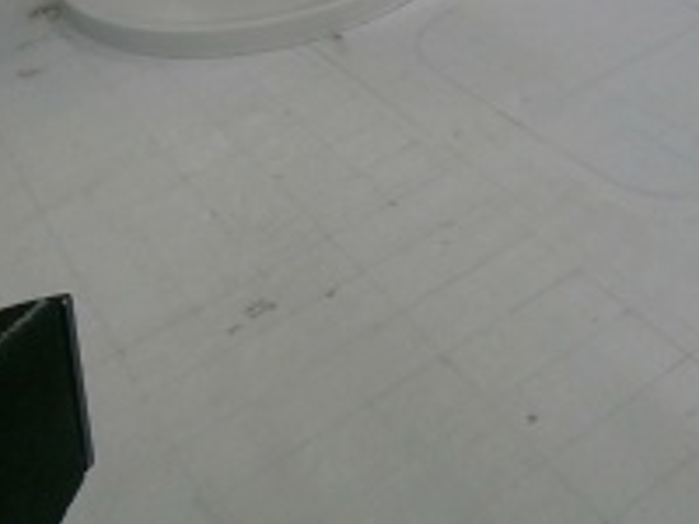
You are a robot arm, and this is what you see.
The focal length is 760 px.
Q: What distance is point 190,288 from the camera at?
a. 0.23 m
b. 0.50 m
c. 2.38 m
d. 1.09 m
A: a
Q: Let me know the depth of point 207,372.
a. 0.11 m
b. 0.38 m
c. 0.21 m
d. 0.06 m
A: c
Q: How far away from the viewer does point 498,197 sit?
a. 0.50 m
b. 0.24 m
A: b
Q: Work out how much farther point 228,64 lies from the camera than point 242,249 does.
a. 0.14 m
b. 0.04 m
c. 0.26 m
d. 0.08 m
A: d
Q: What's the distance to point 557,158 from the camera position?
a. 0.25 m
b. 0.49 m
A: a
